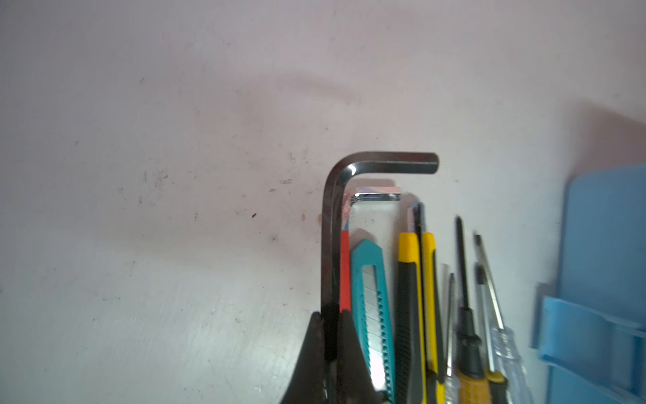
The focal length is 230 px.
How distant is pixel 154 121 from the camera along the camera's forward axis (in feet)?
0.500

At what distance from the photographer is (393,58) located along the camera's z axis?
183 mm

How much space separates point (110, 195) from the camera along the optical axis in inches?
5.74

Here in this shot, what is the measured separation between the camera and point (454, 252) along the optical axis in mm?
182

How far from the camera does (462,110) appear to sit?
0.191 meters

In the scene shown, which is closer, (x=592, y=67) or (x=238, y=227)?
(x=238, y=227)

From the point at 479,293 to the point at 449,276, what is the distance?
3.0 centimetres

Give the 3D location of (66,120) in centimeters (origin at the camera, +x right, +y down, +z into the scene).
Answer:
(-16.6, -4.6, 14.4)

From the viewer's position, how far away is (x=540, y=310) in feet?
0.627

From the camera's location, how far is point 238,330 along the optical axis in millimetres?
153

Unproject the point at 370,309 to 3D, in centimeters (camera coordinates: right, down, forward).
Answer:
(3.2, 7.4, 16.0)

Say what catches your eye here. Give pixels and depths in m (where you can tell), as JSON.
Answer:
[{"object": "yellow-and-black utility knife", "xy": [416, 297], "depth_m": 0.153}, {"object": "screwdrivers", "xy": [464, 315], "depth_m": 0.173}, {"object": "teal utility knife", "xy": [370, 297], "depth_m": 0.161}, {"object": "dark hex key", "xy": [330, 245], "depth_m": 0.090}, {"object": "red-sleeved hex key", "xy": [345, 269]}]

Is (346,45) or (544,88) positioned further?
(544,88)

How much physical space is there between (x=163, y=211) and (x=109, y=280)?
2.00 inches

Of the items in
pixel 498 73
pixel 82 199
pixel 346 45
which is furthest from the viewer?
pixel 498 73

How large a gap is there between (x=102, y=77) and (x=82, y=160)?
52 millimetres

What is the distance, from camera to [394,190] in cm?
17.2

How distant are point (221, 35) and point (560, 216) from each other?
0.312m
